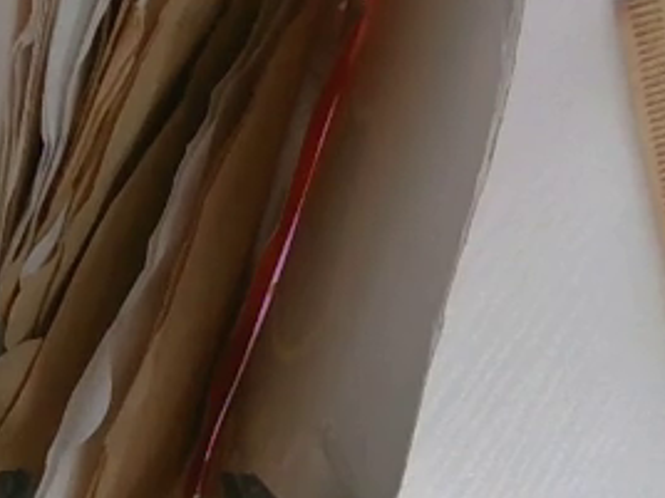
Query: Please tell me the depth of the surface at (534,167) as seen from the camera. (Unit: centimeters) Just the number.
Result: 25.6
Query: Could you tell me how far apart the surface at (554,296) and the surface at (574,380) really are in centimeters? Just the number.
Result: 2.2
Query: From this vantage point, how far off is the surface at (596,355) in centimeters? Just the number.
Result: 26.8
Query: How far back from the lens is the surface at (524,149) in centimeters? Just the number.
Result: 25.5
Query: Is the surface at (554,296) out past 11 centimeters from the camera?
Result: Yes.
Query: Camera distance of the surface at (554,288) in centimeters? Just the number.
Result: 26.3
Query: If you measured straight from the surface at (648,234) to the surface at (596,355) with a ruler, what would you get in centimeters? Just the number.
Result: 3.1
Query: I'd like the distance from the camera to the surface at (648,234). (Unit: centimeters) Just the number.
Result: 26.3
